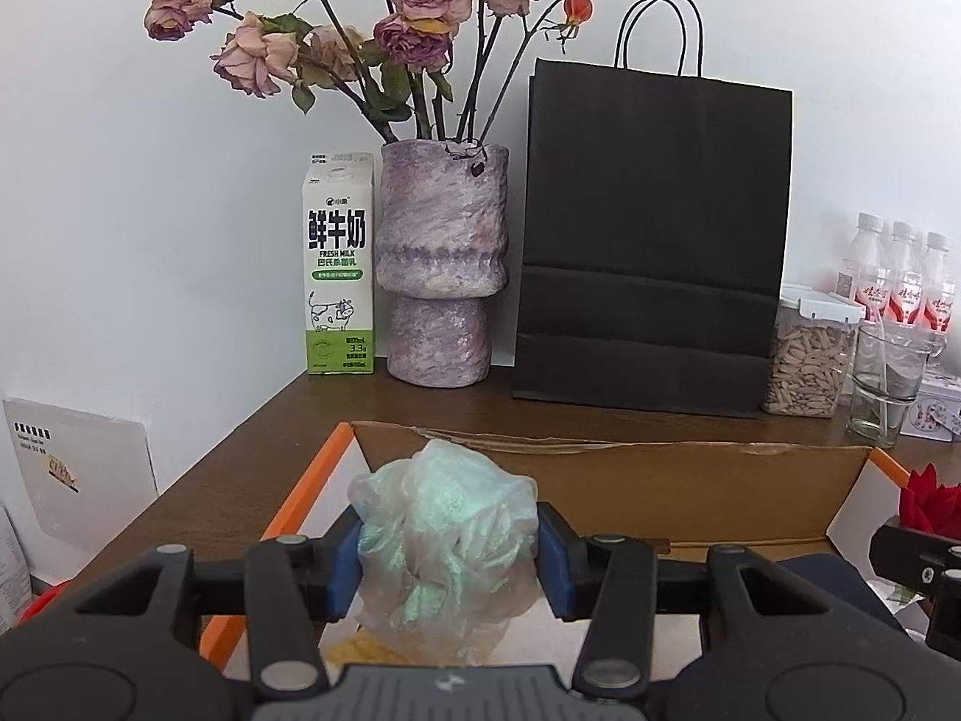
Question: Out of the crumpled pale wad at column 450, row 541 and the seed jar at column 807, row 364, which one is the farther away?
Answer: The seed jar

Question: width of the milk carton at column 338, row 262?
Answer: 7.3 cm

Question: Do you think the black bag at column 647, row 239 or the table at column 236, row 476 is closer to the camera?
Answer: The table

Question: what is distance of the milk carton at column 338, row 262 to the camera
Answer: 55.8 cm

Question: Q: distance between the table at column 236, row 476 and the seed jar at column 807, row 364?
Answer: 55.1 cm

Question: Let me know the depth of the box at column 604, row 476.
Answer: 30.2 cm

